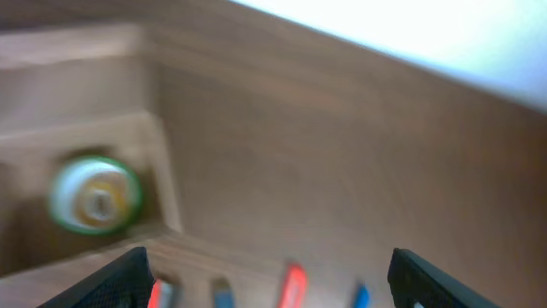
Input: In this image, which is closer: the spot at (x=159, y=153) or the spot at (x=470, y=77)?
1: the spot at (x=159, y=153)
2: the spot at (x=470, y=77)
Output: 1
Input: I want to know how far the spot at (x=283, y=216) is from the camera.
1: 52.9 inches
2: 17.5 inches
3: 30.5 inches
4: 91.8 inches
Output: 2
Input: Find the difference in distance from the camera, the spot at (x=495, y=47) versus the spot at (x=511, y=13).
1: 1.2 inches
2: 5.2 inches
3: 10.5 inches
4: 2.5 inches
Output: 4
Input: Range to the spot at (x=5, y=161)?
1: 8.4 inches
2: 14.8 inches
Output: 2
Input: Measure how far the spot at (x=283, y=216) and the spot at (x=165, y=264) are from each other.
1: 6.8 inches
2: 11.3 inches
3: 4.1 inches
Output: 1
